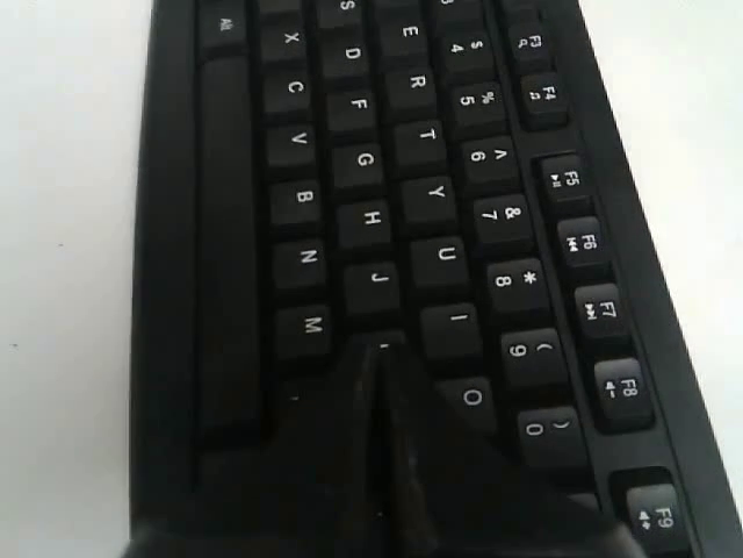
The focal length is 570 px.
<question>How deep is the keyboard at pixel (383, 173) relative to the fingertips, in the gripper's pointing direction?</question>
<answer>62 mm.</answer>
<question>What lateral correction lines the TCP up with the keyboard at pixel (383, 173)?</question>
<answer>Right 3 mm.</answer>
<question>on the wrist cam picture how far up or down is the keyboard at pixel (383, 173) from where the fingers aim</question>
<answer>Up 38 mm.</answer>
